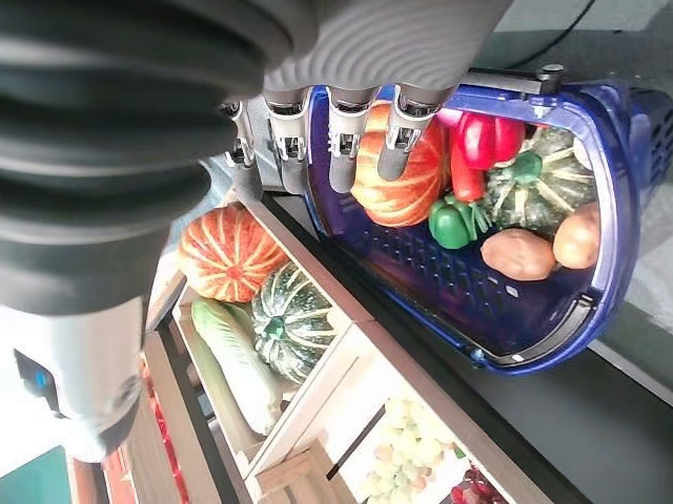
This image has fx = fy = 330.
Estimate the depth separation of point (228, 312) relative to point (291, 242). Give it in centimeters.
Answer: Behind point (291, 242), at a greater camera distance, sits point (228, 312), by 9.7 centimeters.
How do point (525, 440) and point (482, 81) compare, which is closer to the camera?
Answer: In this photo, of point (525, 440) and point (482, 81), the one closer to the camera is point (482, 81).
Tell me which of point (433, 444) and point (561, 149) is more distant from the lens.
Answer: Depth comparison of point (433, 444) and point (561, 149): the farther is point (433, 444).
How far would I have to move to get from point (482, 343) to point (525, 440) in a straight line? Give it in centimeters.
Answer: The distance of point (482, 343) from point (525, 440) is about 11.8 centimeters.
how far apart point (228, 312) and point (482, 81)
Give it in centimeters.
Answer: Taking depth into account, point (228, 312) and point (482, 81) are 60.8 centimeters apart.
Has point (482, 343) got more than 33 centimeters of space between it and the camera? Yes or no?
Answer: yes
